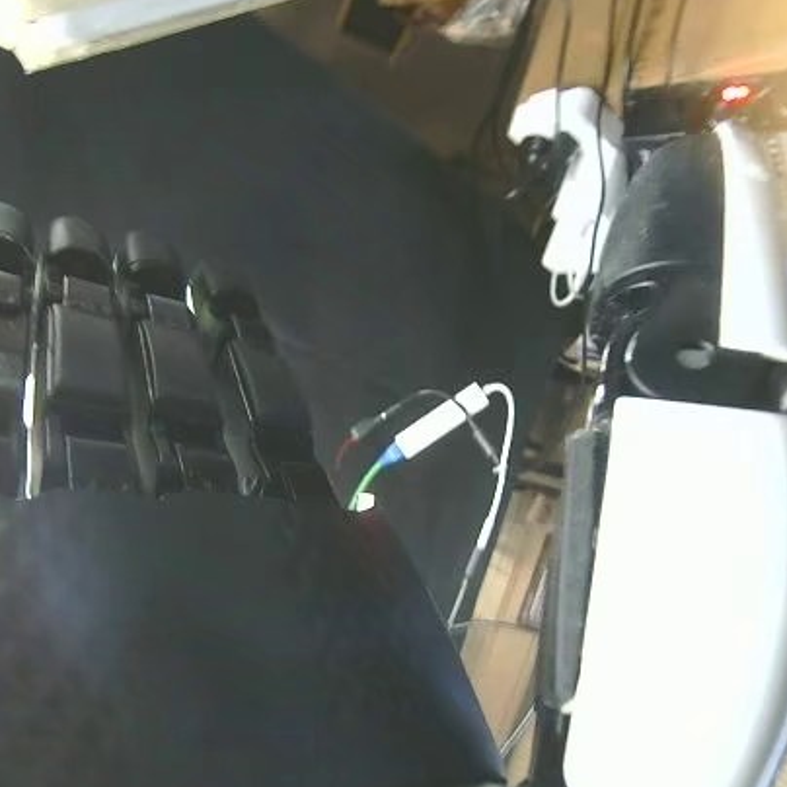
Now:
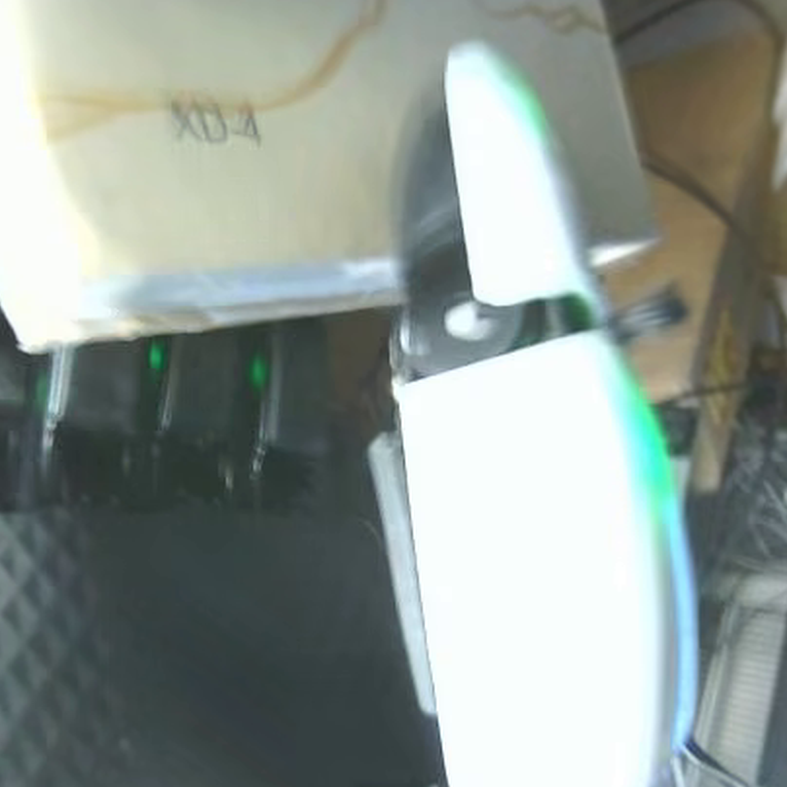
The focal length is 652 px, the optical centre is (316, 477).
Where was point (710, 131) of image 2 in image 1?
out of view
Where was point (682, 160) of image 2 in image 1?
out of view
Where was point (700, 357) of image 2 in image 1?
out of view
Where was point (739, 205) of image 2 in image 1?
out of view
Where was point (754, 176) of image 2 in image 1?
out of view
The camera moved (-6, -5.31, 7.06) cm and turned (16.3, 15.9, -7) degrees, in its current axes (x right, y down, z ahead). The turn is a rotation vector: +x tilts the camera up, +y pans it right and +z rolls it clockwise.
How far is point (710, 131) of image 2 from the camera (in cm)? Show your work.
In image 1: out of view, so can't triangulate
Estimated depth ≈ 63.0 cm
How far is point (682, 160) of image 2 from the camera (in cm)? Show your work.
In image 1: out of view, so can't triangulate
Estimated depth ≈ 63.8 cm
